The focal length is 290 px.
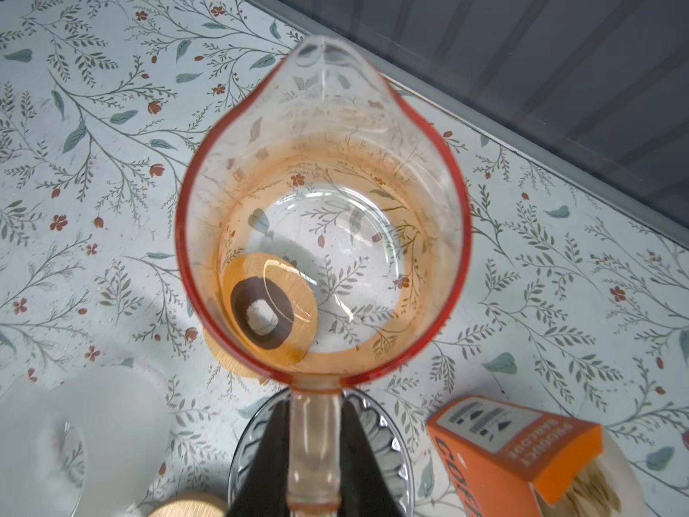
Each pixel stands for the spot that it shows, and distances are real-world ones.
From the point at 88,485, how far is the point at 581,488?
0.923ft

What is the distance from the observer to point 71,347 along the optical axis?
24.2 centimetres

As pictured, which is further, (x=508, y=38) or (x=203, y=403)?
(x=508, y=38)

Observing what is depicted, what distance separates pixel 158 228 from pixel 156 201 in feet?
0.089

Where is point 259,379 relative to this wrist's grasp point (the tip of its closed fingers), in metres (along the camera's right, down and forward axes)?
(-0.068, 0.054, 0.163)

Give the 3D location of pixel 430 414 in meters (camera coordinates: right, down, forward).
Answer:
(0.075, 0.130, 0.271)

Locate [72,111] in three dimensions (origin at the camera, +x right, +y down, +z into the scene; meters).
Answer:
(-0.302, -0.153, 0.289)

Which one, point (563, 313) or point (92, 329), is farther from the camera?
point (563, 313)

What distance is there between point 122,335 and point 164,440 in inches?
3.74

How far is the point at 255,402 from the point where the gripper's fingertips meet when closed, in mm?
187

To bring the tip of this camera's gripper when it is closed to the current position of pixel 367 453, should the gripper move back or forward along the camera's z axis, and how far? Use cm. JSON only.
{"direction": "back", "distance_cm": 2.3}

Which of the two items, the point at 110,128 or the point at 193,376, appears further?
the point at 110,128

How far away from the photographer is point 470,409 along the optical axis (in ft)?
0.804

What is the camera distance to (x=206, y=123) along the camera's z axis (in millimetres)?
306

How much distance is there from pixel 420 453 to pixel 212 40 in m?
0.468

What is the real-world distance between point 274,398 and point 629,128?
1.384 ft

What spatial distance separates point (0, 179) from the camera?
26.4cm

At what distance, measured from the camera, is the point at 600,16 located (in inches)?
10.13

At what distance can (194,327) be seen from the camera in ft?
0.852

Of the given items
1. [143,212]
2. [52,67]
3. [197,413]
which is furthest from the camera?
[52,67]

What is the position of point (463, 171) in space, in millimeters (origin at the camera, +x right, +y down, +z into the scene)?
(129, -90, 331)

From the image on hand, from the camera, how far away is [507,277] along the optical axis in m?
0.309

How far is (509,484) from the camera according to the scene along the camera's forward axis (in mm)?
175

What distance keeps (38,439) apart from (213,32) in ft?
1.405

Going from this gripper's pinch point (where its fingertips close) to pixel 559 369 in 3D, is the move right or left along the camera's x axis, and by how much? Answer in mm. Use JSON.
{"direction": "right", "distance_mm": 210}

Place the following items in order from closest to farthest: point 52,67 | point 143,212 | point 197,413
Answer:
point 197,413 → point 143,212 → point 52,67

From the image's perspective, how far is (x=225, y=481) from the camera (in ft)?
0.779
